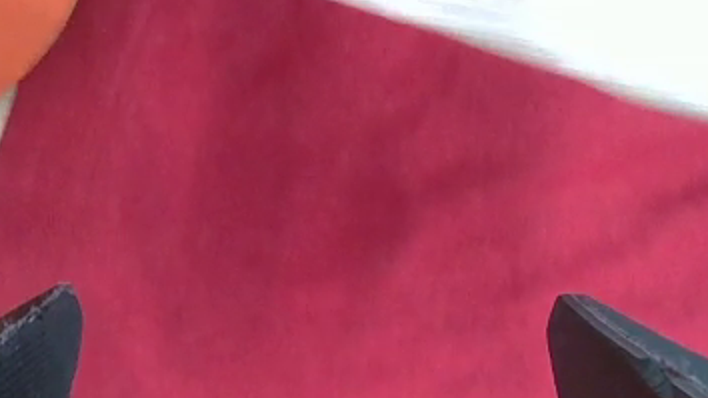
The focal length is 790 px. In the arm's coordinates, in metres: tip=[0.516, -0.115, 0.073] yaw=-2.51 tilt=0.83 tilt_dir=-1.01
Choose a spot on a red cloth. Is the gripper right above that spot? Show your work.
Red cloth: at (319, 213)
Where the gripper would land: (308, 271)
Gap right in the image ≈ 0.003 m
Gap up in the image ≈ 0.015 m
Image right, in the arm's axes = (cos(yaw), sin(yaw)) = (cos(-2.51), sin(-2.51)) = (-0.807, -0.590)
Image up, in the arm's axes = (-sin(yaw), cos(yaw)) = (0.590, -0.807)
Move = gap right × image right + gap up × image up = 0.003 × (-0.807, -0.590) + 0.015 × (0.590, -0.807) = (0.006, -0.014) m
New position = tip + move = (0.516, -0.115) + (0.006, -0.014) = (0.522, -0.129) m
Length of the move = √(0.006² + (-0.014)²) = 0.015 m
Lined up (within 0.02 m)? 0.015 < 0.02, so yes
